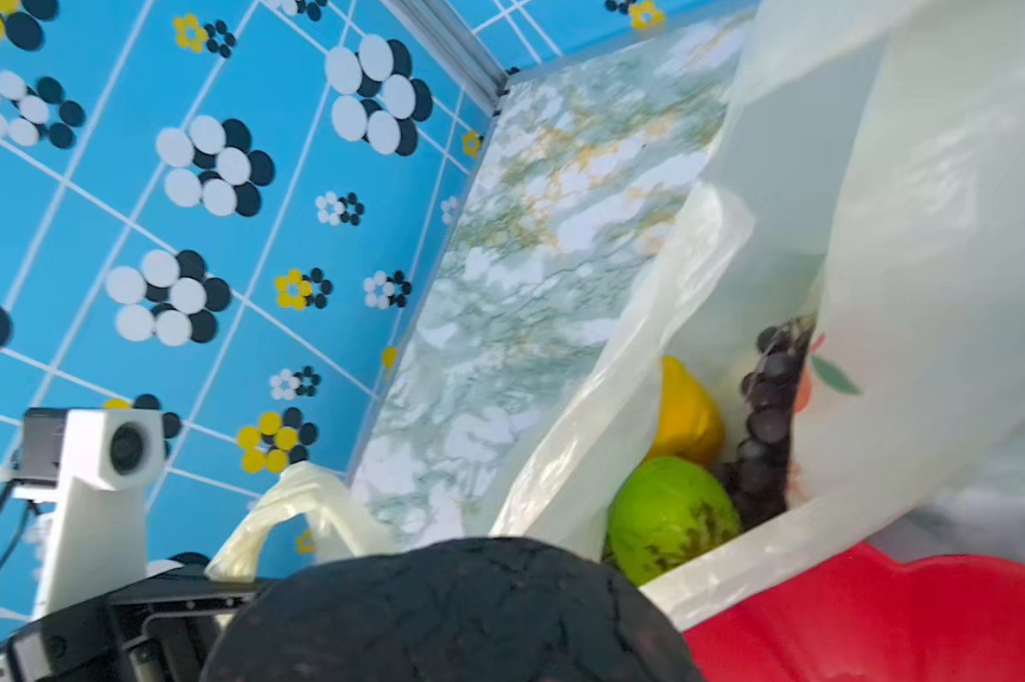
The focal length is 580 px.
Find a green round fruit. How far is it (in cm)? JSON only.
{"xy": [674, 518], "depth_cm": 30.8}
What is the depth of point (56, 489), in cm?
24.0
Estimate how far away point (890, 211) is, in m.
0.166
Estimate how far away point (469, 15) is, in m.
0.714
